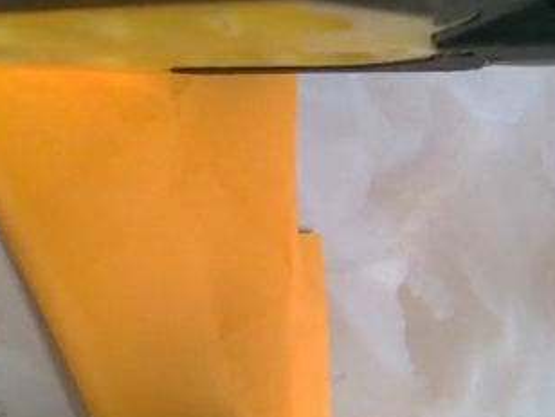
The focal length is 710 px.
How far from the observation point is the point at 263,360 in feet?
0.33

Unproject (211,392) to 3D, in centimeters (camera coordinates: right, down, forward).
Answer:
(-0.9, 2.5, 9.4)

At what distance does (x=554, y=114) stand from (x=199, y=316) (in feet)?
0.30

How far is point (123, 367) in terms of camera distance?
0.289 feet

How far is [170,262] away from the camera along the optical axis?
9.3 centimetres

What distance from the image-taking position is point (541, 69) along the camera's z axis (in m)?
0.15

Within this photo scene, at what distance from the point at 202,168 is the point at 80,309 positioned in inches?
0.99

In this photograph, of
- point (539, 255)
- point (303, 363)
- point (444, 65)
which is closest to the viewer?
point (444, 65)

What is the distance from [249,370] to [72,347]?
0.03 metres

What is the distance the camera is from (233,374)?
0.315 ft

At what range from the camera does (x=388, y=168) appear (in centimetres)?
11.9

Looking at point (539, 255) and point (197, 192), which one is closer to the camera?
point (197, 192)

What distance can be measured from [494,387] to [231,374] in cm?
5.4

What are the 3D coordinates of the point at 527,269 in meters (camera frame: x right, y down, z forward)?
(0.047, 0.012, 0.135)

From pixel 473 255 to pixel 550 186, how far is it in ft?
0.09

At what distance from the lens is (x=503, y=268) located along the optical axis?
131 mm

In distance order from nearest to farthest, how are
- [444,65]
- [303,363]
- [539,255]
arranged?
[444,65], [303,363], [539,255]

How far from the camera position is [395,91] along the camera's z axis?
12.3cm

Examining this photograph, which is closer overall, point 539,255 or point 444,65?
point 444,65

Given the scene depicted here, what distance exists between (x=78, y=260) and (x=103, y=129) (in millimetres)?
17

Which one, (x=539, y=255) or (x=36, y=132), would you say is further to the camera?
(x=539, y=255)

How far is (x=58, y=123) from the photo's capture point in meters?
0.09

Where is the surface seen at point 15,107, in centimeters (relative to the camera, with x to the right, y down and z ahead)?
(-3.2, -1.2, 8.5)
